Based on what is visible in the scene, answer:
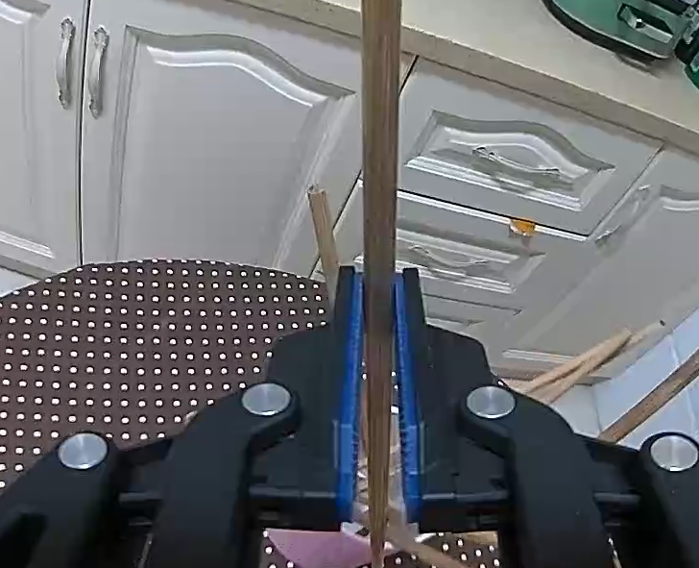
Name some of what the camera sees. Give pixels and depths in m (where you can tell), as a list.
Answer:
- wooden chopstick [380,83]
- cup [316,551]: 0.306 m
- brown dotted cloth [38,392]: 0.345 m

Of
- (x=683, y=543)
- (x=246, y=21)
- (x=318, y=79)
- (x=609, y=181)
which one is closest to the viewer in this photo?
(x=683, y=543)

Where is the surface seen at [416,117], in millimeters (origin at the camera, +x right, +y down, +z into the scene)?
(84, -208, 724)

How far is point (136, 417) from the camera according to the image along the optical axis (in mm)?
363

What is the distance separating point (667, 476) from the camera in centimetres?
6.4

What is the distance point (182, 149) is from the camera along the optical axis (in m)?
0.777

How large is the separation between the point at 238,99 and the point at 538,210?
1.538 ft

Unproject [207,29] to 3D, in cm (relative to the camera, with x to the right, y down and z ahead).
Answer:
(-16.7, -28.5, 62.2)

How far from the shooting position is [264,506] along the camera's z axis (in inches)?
2.91

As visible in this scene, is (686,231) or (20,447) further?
(686,231)

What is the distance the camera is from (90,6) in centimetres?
59.4

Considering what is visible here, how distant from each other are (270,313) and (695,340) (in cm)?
104.1

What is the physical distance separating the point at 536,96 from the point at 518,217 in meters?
0.230

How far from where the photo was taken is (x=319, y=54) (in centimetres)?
65.0

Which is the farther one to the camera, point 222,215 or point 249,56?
point 222,215

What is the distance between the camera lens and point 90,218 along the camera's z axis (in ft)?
2.973

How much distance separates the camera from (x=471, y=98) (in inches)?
27.40

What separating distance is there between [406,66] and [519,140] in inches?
7.69
